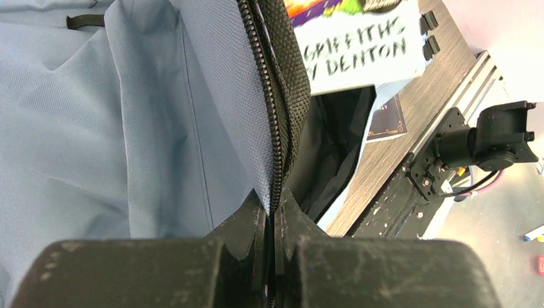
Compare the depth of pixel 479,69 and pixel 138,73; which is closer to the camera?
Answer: The nearer one is pixel 138,73.
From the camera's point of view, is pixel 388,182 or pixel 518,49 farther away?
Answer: The more distant is pixel 518,49.
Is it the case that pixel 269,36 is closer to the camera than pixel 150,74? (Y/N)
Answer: Y.
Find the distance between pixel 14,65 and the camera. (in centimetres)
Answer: Looks like 27.2 centimeters.
